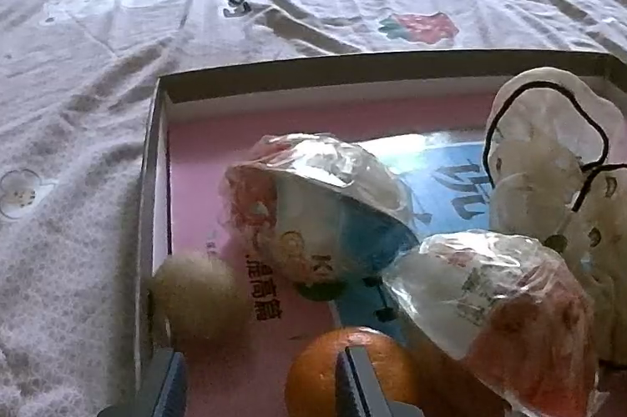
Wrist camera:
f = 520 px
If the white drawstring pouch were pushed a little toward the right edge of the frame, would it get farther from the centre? Yes.
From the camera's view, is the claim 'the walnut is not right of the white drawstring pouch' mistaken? No.
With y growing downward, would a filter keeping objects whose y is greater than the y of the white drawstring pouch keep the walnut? Yes.
